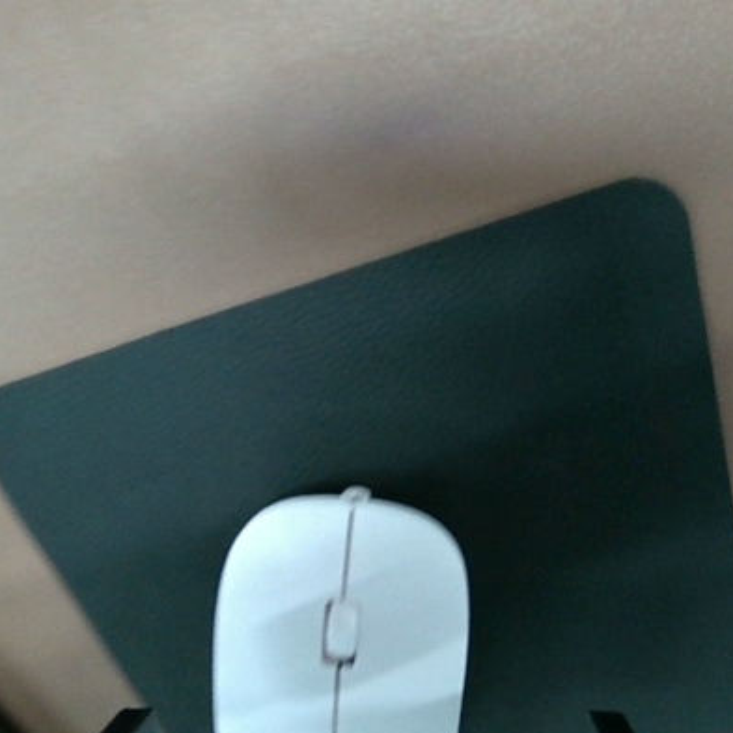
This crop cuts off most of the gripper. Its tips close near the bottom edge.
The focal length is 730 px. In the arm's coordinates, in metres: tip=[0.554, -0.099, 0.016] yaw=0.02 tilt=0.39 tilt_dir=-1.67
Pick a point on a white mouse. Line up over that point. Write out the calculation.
White mouse: at (344, 664)
Going straight down, the gripper lands at: (378, 699)
Error right in the picture: about -0.008 m
Error up in the picture: about 0.010 m
Picture right, in the arm's axes = (cos(yaw), sin(yaw)) = (cos(0.02), sin(0.02)) = (1.000, 0.020)
Picture up, in the arm's axes = (-sin(yaw), cos(yaw)) = (-0.020, 1.000)
Move = error right * picture right + error up * picture up = -0.008 * (1.000, 0.020) + 0.010 * (-0.020, 1.000) = (-0.008, 0.010) m
Goal = tip + move = (0.554, -0.099) + (-0.008, 0.010) = (0.546, -0.089) m
Distance to move = sqrt((-0.008)^2 + 0.010^2) = 0.013 m
Lined up to begin with (within 0.02 m)? 0.013 < 0.02, so yes
